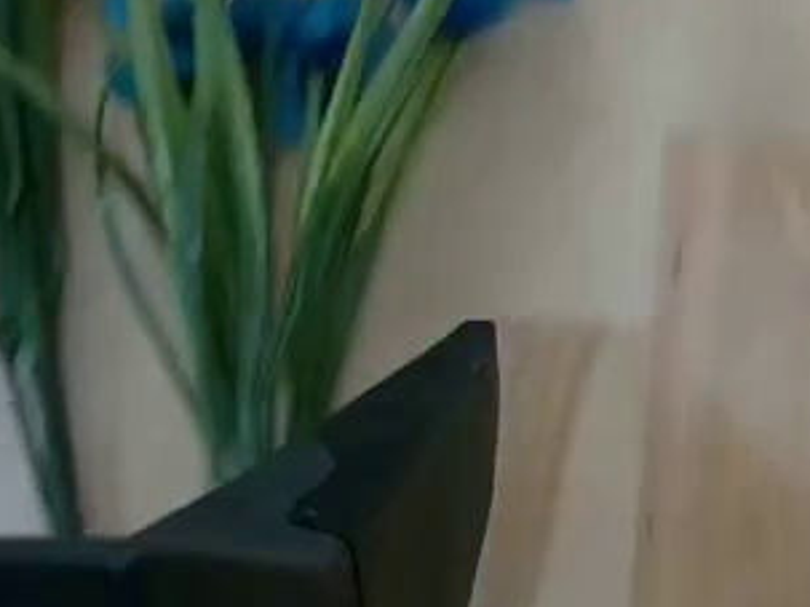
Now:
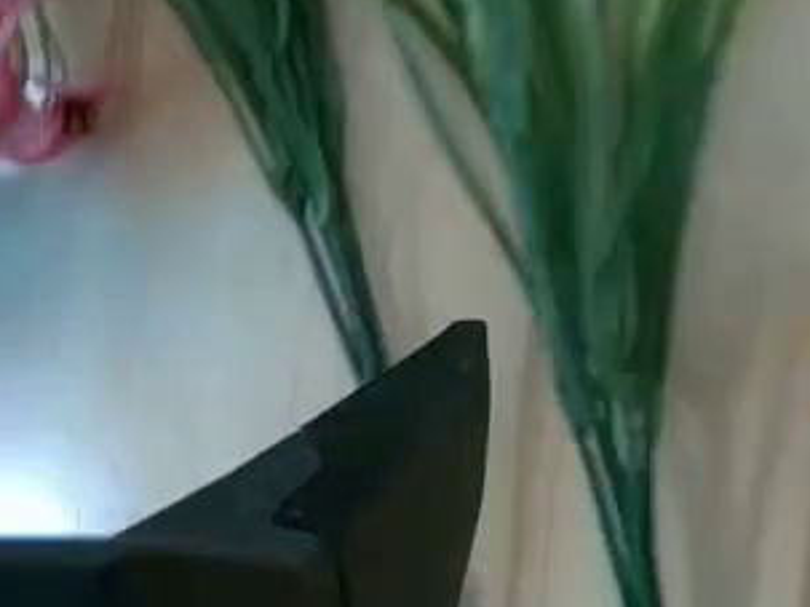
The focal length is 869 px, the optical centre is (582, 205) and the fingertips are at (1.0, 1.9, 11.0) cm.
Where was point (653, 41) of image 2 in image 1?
[311, 224]
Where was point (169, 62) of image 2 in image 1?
out of view
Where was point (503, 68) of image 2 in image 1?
[186, 243]
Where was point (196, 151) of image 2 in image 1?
out of view
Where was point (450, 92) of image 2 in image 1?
[151, 265]
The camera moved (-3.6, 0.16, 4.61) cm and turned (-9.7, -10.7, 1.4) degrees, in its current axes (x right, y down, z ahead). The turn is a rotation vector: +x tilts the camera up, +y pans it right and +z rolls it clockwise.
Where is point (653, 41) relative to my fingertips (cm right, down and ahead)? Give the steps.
In image 1: (311, 224)
Lens distortion: small
With the camera's turn undone = (311, 224) rotated by (9.7, 10.7, -1.4) degrees = (478, 82)
Shift in x = 478 - 653 = -175 px
Pixels from centre = 478 - 582 = -104 px
Depth = (focal length · move right - pixels from centre · move ahead) / shift = (869 · (-3.6) - (-104) · 4.61) / (-175) = (-3128.4 - (-479.44)) / (-175) = -2648.96 / (-175) = 15.1 cm
Right of the camera = (x - centre x) · depth / focal length = (653 - 582) · 15.1 / 869 = 1.2 cm
Down from the camera = (y - centre y) · depth / focal length = (41 - 205) · 15.1 / 869 = -2.8 cm
From the fingertips = (right, down, depth) - fingertips = (1.2, -2.8, 15.1) - (1.0, 1.9, 11.0) = (0.2, -4.7, 4.1) cm
Between the fingers? no
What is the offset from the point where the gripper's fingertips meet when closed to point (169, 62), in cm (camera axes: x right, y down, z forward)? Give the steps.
In image 1: out of view, so can't triangulate
Depth by eye ≈ 20.6 cm
Right of the camera = (x - centre x) · depth / focal length = (169 - 582) · 20.6 / 869 = -9.8 cm
Down from the camera = (y - centre y) · depth / focal length = (62 - 205) · 20.6 / 869 = -3.4 cm
From the fingertips = (right, down, depth) - fingertips = (-9.8, -3.4, 20.6) - (1.0, 1.9, 11.0) = (-10.8, -5.3, 9.6) cm
Between the fingers? no
